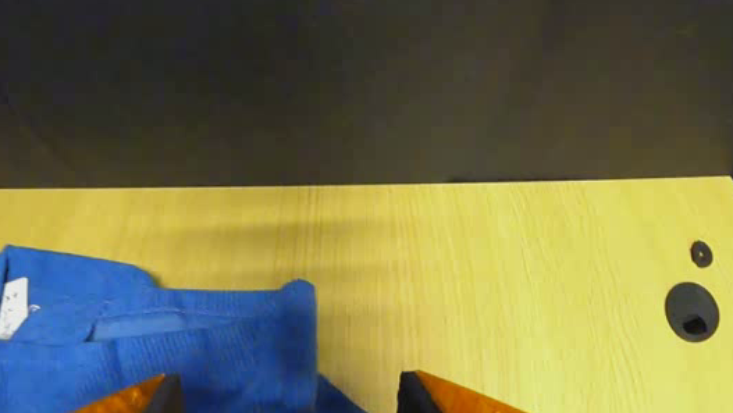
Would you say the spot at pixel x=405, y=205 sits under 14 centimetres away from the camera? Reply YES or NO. NO
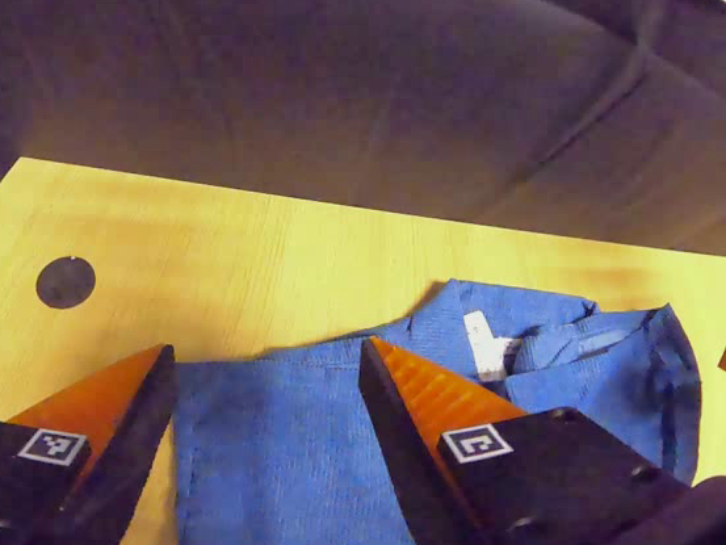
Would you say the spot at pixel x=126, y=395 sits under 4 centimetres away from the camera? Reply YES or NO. NO
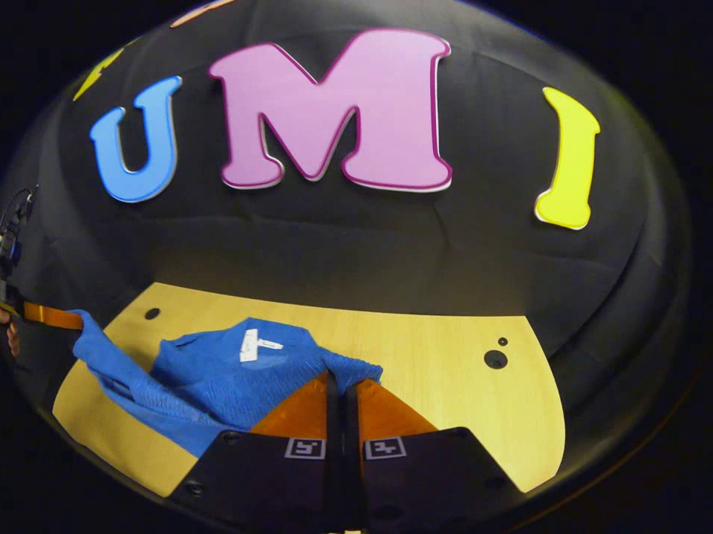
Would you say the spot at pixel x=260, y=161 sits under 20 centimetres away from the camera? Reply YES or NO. NO
